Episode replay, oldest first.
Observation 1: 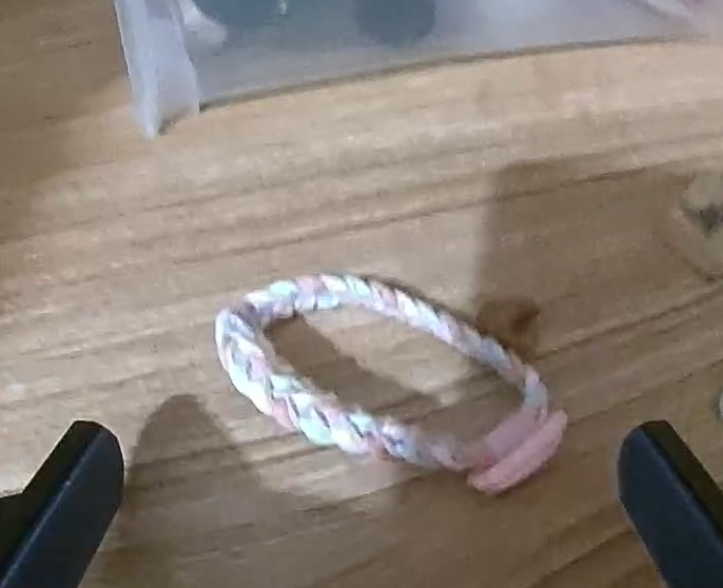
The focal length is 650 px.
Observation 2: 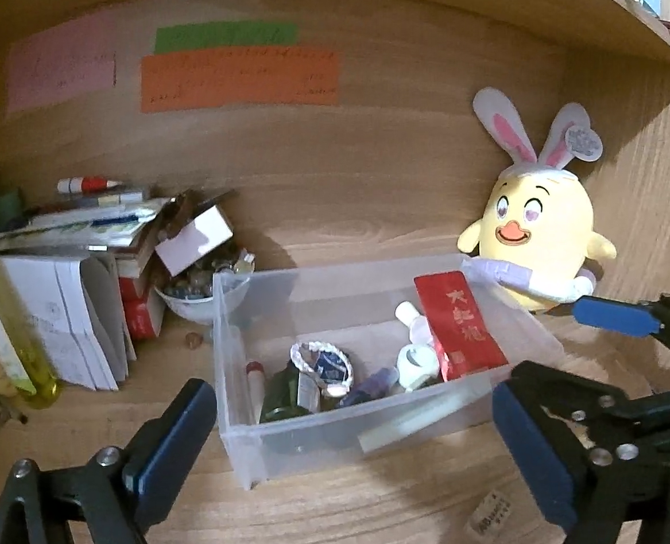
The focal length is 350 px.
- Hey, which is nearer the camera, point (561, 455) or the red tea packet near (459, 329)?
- point (561, 455)
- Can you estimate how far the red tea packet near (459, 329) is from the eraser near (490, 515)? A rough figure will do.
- roughly 16cm
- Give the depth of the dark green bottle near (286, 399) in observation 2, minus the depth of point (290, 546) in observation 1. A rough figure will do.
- 10cm
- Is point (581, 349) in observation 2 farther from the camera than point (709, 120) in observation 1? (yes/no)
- yes
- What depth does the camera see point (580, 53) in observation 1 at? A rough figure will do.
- roughly 21cm
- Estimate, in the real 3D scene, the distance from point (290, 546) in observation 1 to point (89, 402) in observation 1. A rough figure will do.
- roughly 5cm
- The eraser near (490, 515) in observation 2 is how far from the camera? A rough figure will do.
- roughly 19cm
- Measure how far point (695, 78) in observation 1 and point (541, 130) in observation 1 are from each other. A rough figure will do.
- roughly 8cm
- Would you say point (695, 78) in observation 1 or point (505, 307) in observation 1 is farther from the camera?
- point (695, 78) in observation 1
